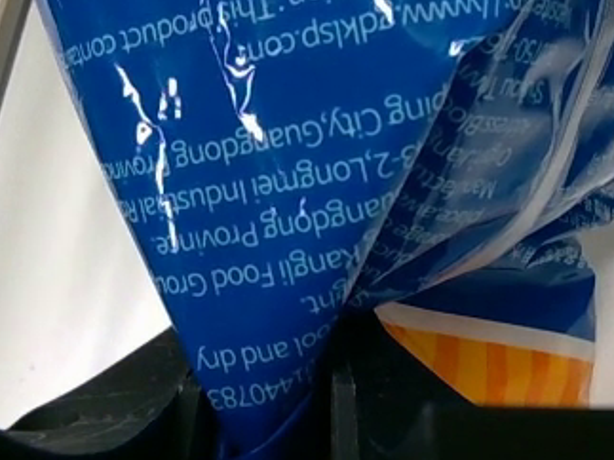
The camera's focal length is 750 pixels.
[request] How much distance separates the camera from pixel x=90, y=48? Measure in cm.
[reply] Its depth is about 8.2 cm.
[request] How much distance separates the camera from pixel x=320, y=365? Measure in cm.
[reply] Its depth is about 9.1 cm.
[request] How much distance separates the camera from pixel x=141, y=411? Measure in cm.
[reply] Its depth is about 7.9 cm.
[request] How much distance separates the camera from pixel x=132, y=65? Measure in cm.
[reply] Its depth is about 8.1 cm.
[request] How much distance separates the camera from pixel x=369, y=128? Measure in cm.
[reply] Its depth is about 7.9 cm.
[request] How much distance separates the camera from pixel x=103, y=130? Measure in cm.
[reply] Its depth is about 8.4 cm.
